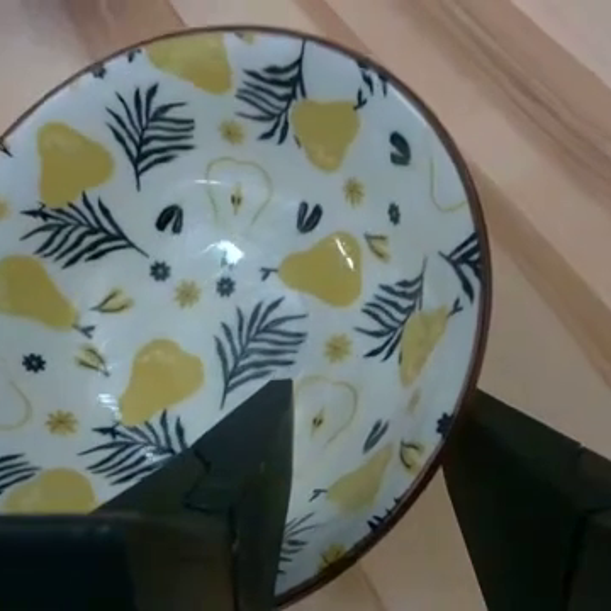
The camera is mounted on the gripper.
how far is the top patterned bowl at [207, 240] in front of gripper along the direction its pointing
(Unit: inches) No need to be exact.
2 inches
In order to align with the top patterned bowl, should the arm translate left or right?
Left
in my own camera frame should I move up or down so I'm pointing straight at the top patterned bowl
Up
